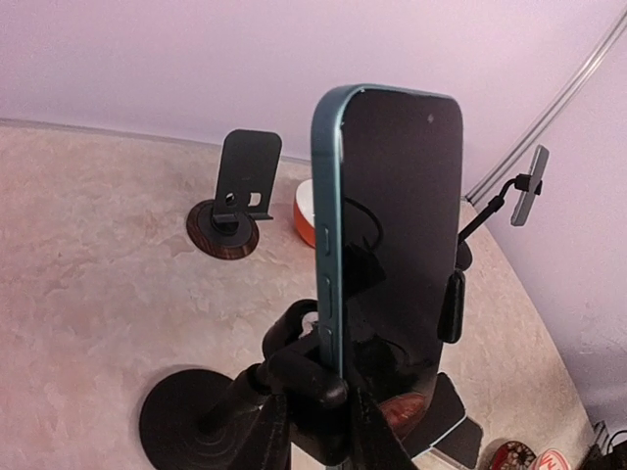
**Question:** Camera-to-spot at (123,59) range?
**Answer:** 0.383 meters.

**Question:** Find the distance between the spot at (599,262) and the spot at (228,326).
**Answer:** 0.826 meters.

**Question:** Estimate, in the real 3D scene, the distance from the spot at (427,46) to the spot at (349,166).
**Answer:** 0.572 meters.

**Question:** Out of the spot at (427,46) and the spot at (228,326), which one is the farther away?
**Answer:** The spot at (427,46).

**Question:** Guess how far the spot at (349,166) is from the lens.
**Answer:** 0.074 meters.

**Question:** Tell me the distance from the viewpoint to the spot at (86,243).
**Answer:** 0.315 meters.

**Question:** Depth of the spot at (141,78) from the viewer?
**Answer:** 0.416 meters.

